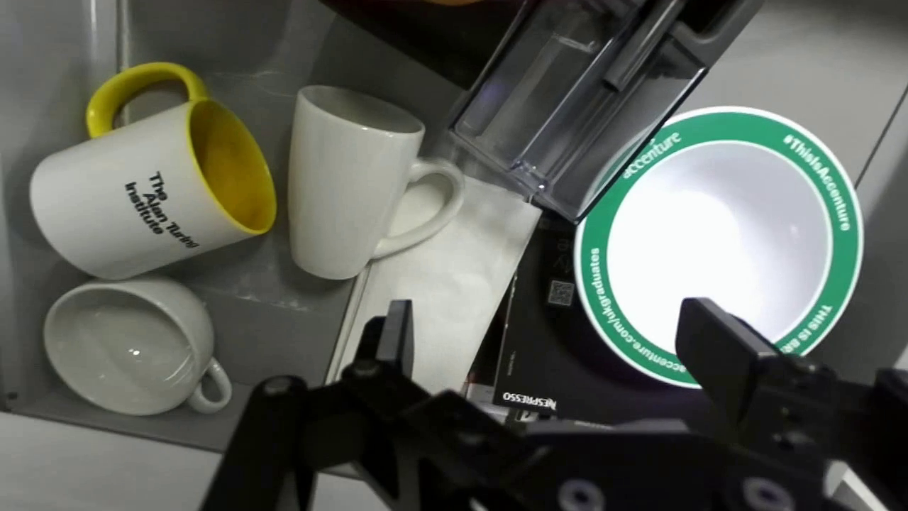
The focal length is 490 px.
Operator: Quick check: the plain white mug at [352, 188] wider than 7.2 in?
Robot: No
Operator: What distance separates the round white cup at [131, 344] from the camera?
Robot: 13.6 in
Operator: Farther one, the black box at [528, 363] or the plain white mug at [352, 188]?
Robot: The black box
